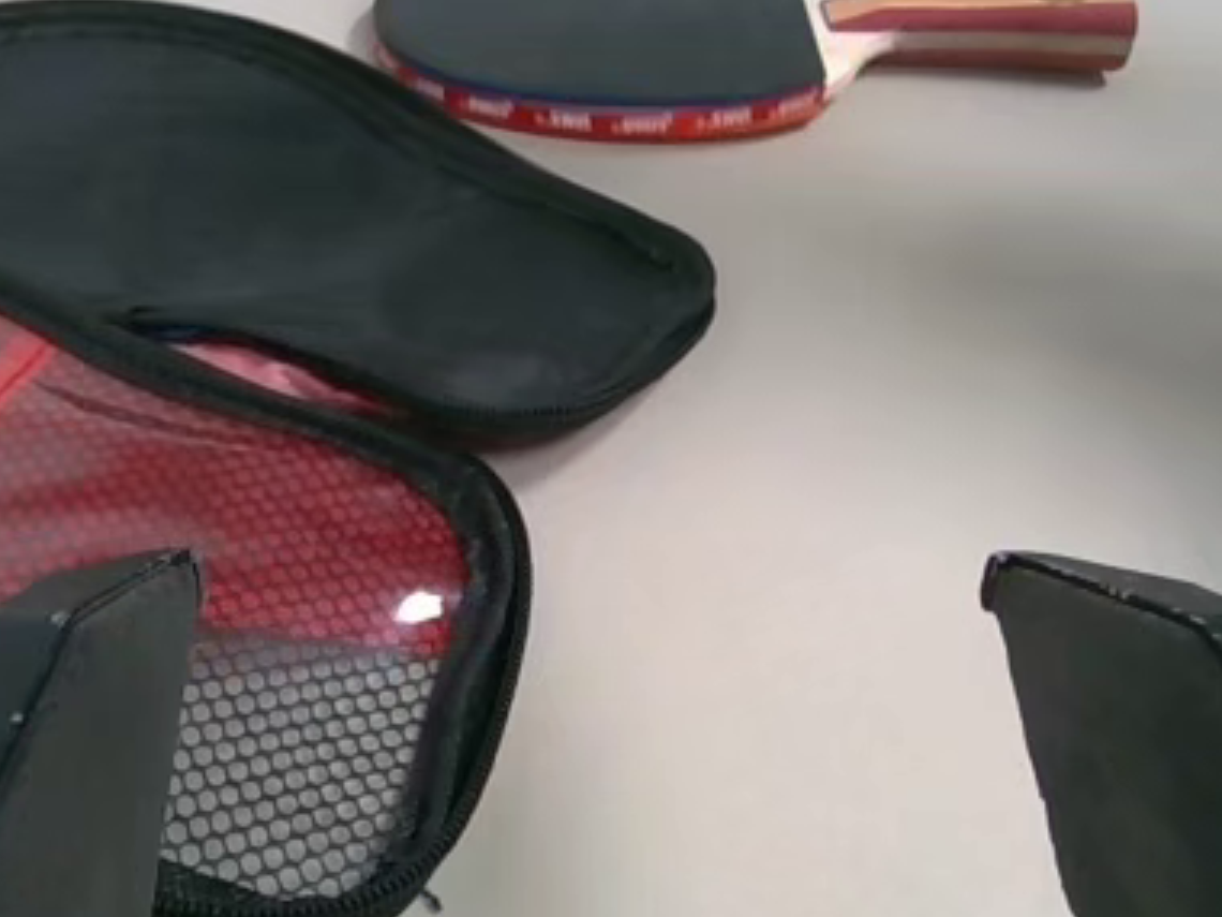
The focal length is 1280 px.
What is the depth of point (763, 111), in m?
0.379
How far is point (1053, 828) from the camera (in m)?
0.094
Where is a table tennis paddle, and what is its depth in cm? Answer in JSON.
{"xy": [599, 37], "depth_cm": 40.8}
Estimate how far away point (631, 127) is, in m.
0.376
